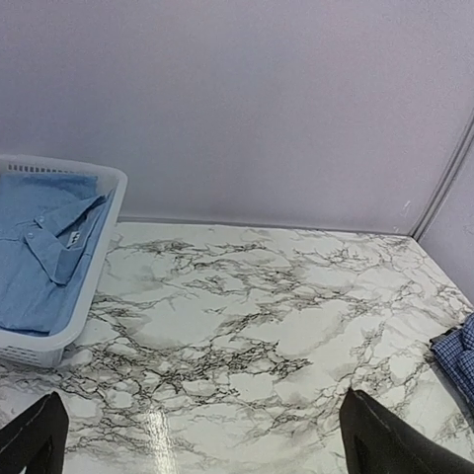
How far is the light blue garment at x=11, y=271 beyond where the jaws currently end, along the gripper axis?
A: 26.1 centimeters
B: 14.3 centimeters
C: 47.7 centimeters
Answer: A: 26.1 centimeters
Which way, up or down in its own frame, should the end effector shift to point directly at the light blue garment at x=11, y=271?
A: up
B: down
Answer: B: down
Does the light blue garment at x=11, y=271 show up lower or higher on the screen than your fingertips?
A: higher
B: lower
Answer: A: higher
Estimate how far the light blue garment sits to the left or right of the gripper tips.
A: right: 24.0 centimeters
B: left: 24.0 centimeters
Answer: B: left: 24.0 centimeters
